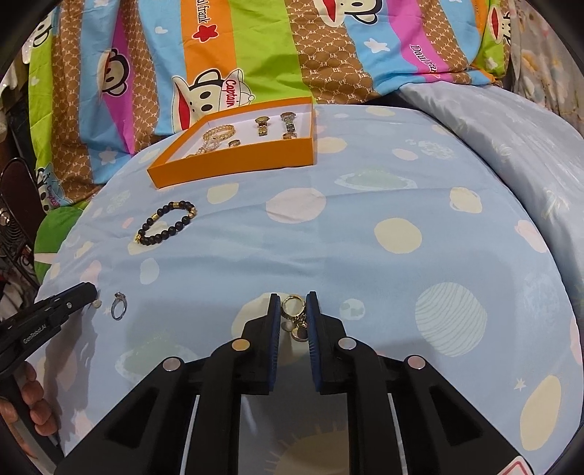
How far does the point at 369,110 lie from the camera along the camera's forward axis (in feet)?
1.082

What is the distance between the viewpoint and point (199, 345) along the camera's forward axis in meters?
0.119

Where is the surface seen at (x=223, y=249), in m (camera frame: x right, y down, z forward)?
(-0.053, 0.003, 0.166)

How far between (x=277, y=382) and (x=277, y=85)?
561 millimetres

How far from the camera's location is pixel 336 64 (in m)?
0.394

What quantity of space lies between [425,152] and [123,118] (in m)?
0.779

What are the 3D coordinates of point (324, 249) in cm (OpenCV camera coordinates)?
(2.1, 0.2, 15.1)

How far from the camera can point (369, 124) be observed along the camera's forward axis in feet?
0.930

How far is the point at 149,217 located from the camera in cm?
21.0

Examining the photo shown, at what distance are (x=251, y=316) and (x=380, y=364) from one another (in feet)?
0.267

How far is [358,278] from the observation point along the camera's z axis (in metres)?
0.133

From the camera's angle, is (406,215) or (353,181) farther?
(353,181)

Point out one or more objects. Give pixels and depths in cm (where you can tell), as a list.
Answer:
- stone (96, 303)
- orange box (233, 164): 22.7 cm

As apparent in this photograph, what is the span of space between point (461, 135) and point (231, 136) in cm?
35.2

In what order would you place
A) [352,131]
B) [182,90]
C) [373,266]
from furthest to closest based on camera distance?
[182,90], [352,131], [373,266]

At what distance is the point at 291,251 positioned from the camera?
0.154m

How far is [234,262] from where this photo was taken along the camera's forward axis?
156 mm

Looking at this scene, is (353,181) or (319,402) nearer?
(319,402)
